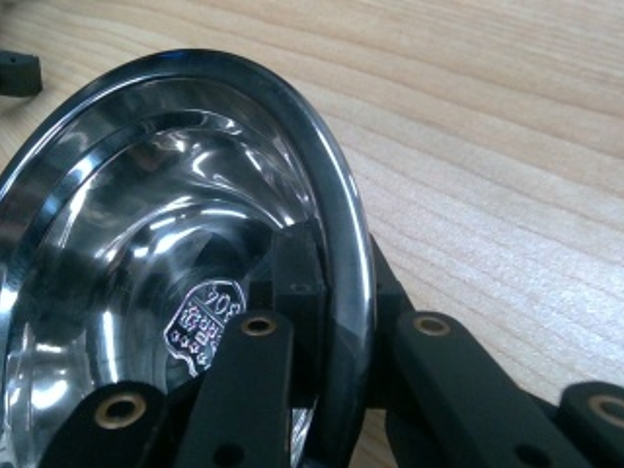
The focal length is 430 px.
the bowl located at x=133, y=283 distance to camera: 5.6 in.
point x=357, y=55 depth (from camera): 6.3 in.
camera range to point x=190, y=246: 5.4 in.
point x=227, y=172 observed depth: 5.0 in.
